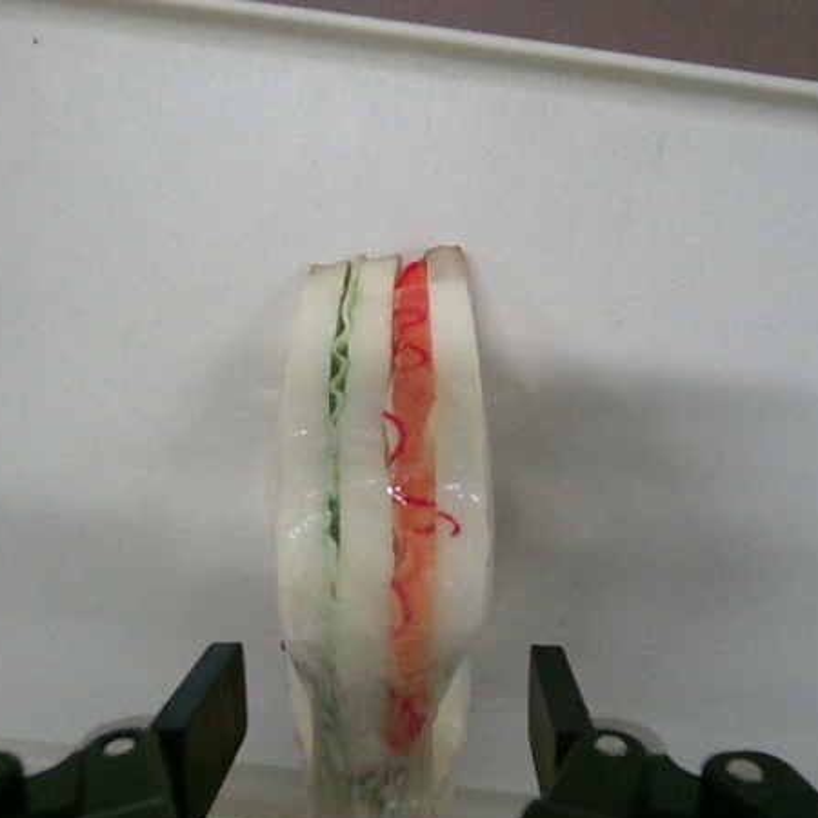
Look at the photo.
Relative to where the gripper currently aims, the tray located at column 729, row 364 lies 4 inches to the right and 3 inches up.
